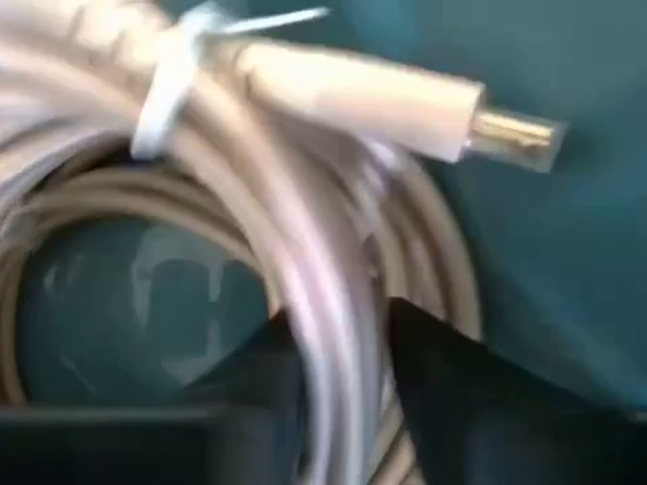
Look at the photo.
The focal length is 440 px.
Query: Need depth of the spot at pixel (481, 282) from the camera. Use centimeters. Say it as you would aloud.
Result: Eleven centimetres
Query: Give me the range from the camera to the spot at pixel (294, 155). Use centimeters. Say it as you would aloud.
Result: Ten centimetres
Query: Not the pixel distance, the real one: how far is the spot at pixel (150, 124) from the spot at pixel (205, 38)? Use centimeters. Say it as you would aloud.
Result: Two centimetres
Query: What's the distance between the spot at pixel (337, 24) and the spot at pixel (481, 282)? Use centimeters. Say it as you would aloud.
Result: Eight centimetres
Query: I need to know which is nearer the camera, the spot at pixel (241, 462) or the spot at pixel (205, 38).
Result: The spot at pixel (241, 462)
Query: What's the range from the camera to the spot at pixel (502, 241)? Use centimeters. Say it as you would aloud.
Result: Eleven centimetres
